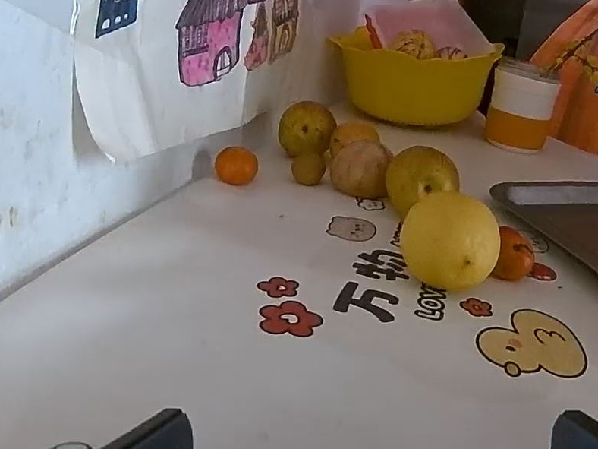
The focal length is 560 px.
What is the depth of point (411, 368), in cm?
25.0
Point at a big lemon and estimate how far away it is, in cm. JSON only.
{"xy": [451, 242], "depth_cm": 29.4}
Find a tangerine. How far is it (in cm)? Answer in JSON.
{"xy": [517, 253], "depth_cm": 33.3}
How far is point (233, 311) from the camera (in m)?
0.266
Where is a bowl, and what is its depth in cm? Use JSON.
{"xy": [412, 82], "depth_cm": 60.3}
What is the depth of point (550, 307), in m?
0.324
